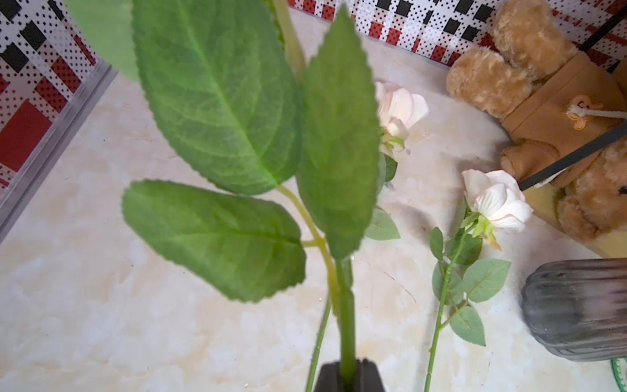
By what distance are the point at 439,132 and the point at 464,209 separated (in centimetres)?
11.7

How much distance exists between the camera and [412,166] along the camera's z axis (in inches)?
15.19

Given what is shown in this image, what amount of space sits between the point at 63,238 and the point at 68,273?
0.110 feet

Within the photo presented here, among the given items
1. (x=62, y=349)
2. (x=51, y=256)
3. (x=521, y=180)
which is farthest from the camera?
(x=521, y=180)

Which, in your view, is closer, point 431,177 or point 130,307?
point 130,307

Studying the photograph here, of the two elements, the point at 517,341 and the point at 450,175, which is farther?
the point at 450,175

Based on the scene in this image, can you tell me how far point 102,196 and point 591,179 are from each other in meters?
0.548

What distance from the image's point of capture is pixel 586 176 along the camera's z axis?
1.068 ft

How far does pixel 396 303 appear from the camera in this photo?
32.0 centimetres

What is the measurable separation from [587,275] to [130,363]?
44.1 centimetres

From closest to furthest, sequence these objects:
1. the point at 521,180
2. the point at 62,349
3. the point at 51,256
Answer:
the point at 62,349 < the point at 51,256 < the point at 521,180

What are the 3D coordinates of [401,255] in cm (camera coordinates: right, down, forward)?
(10.6, 6.7, 34.1)

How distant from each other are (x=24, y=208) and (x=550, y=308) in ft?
1.795

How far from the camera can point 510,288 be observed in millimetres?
338

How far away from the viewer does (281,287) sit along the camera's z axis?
0.250ft

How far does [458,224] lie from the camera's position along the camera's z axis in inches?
13.62

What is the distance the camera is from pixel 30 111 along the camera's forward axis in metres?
0.378

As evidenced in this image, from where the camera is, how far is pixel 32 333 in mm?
284

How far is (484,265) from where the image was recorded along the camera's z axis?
32.0cm

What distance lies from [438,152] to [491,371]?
0.258 m

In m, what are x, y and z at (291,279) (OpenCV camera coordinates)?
(-0.005, 0.021, 0.078)

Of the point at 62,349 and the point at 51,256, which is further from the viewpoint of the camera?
the point at 51,256

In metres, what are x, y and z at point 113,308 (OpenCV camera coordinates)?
(-0.184, 0.099, 0.295)
